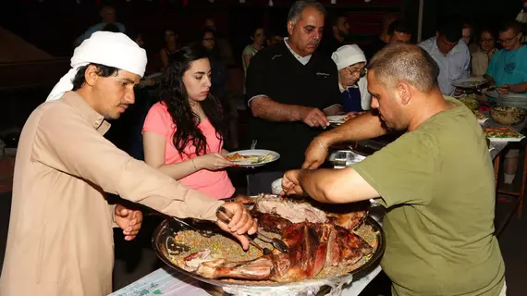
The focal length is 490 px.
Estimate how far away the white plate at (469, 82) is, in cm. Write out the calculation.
Edges: (452, 82), (485, 82)
Real size ≈ 36.7 cm
Apparent size = 485 − 452 = 33 px
Depth = focal length × real size ÷ apparent size = 490 × 36.7 ÷ 33 = 544.9 cm
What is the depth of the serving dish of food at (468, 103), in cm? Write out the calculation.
Edges: (460, 96), (477, 109)
Real size ≈ 21.0 cm
Apparent size = √((477 − 460)² + (109 − 96)²) = 21 px
Depth = focal length × real size ÷ apparent size = 490 × 21.0 ÷ 21 = 490.0 cm
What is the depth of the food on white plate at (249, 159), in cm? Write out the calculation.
Edges: (225, 157), (273, 159)
Real size ≈ 28.5 cm
Apparent size = √((273 − 225)² + (159 − 157)²) = 48 px
Depth = focal length × real size ÷ apparent size = 490 × 28.5 ÷ 48 = 290.9 cm
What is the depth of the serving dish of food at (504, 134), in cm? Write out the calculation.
Edges: (484, 133), (524, 135)
Real size ≈ 31.6 cm
Apparent size = √((524 − 484)² + (135 − 133)²) = 40 px
Depth = focal length × real size ÷ apparent size = 490 × 31.6 ÷ 40 = 387.1 cm
